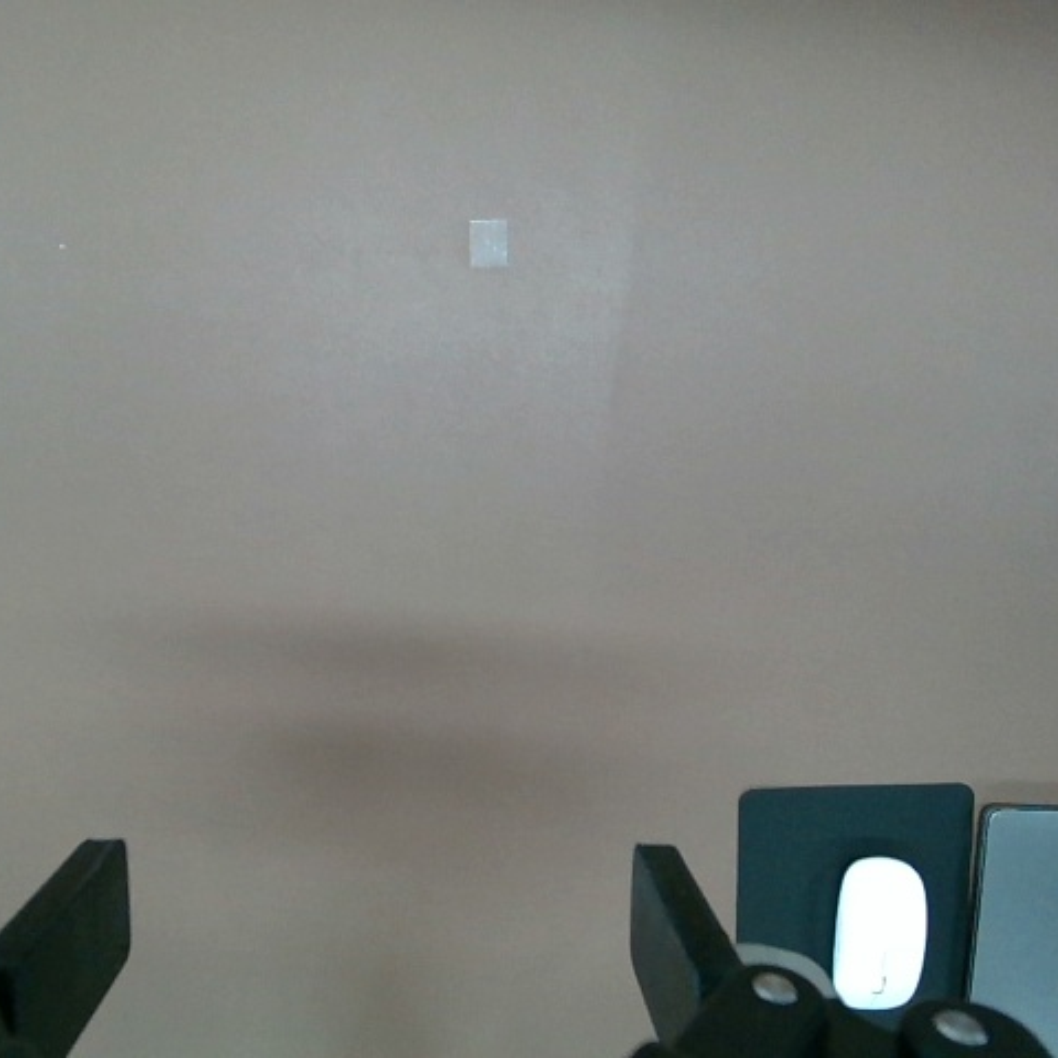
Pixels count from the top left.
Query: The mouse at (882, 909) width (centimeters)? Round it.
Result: Looks like 6 cm.
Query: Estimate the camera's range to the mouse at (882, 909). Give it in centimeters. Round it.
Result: Approximately 58 cm.
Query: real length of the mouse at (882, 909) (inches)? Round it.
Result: 4 in.
